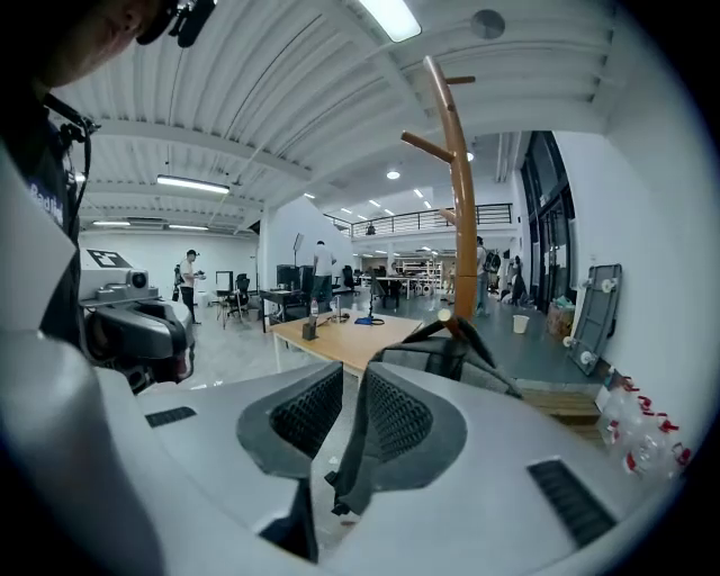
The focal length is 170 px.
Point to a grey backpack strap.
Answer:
[345,455]

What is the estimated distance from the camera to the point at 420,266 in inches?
217.75

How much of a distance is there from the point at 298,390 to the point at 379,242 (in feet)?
19.750

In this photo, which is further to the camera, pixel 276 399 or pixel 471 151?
pixel 471 151

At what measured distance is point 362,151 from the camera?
1.837m

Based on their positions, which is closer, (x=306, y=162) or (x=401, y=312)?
(x=306, y=162)

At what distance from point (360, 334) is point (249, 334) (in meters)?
2.790

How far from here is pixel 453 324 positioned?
0.631ft

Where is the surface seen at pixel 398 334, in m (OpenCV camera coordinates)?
(0.300, 0.381, 1.241)

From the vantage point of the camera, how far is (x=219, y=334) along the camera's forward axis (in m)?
2.739

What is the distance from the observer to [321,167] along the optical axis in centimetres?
230.9

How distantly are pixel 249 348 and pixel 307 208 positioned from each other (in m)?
3.736

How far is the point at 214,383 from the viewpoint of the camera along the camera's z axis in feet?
4.819

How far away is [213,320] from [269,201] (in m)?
3.246

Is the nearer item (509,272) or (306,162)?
(306,162)

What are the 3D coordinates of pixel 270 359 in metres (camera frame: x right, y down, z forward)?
(-1.273, 1.079, 2.170)

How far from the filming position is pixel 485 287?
9.335 ft

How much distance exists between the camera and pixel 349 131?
5.369ft
